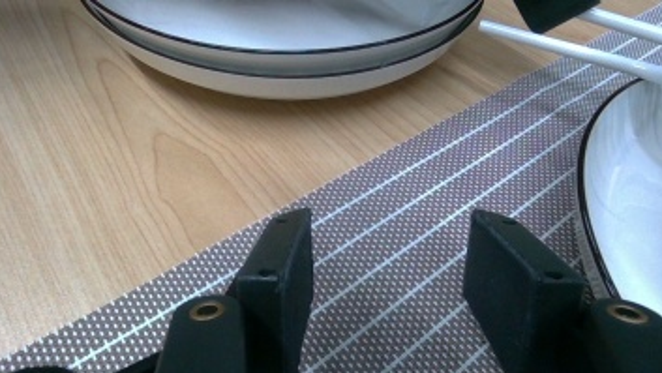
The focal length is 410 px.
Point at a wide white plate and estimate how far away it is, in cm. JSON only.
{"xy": [374, 49], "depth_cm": 13.5}
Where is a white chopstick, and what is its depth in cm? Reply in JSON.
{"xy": [659, 74], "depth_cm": 14.3}
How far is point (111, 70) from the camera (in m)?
0.180
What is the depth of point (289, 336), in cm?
7.5
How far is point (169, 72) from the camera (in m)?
0.146
